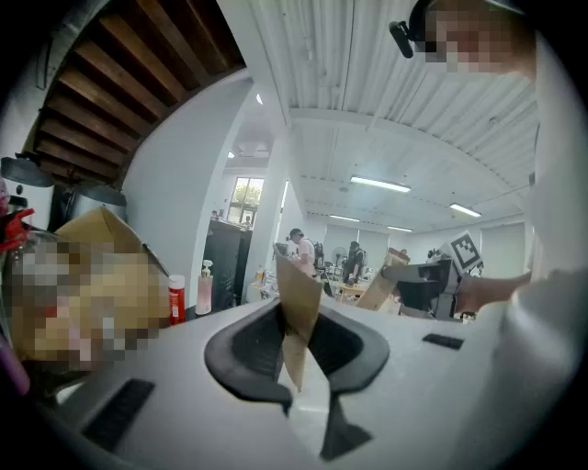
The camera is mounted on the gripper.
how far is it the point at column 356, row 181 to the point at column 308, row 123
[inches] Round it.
57 in
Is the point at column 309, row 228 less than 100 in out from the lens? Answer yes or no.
no
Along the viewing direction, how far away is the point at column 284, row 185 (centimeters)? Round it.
181 cm
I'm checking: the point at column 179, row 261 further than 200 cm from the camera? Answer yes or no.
no
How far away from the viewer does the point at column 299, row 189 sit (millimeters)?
3988 mm
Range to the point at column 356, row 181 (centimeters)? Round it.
244 cm
